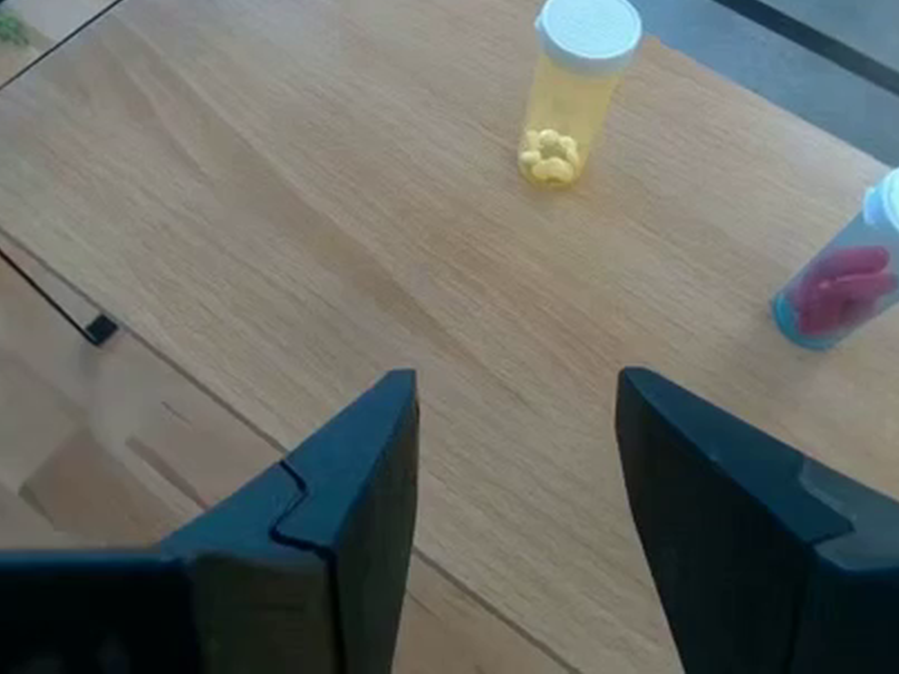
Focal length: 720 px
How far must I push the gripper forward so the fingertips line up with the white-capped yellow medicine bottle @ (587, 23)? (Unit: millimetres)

102

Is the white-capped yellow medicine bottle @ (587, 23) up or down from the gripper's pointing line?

up

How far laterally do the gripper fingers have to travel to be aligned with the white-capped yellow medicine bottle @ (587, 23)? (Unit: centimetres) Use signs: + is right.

2.2

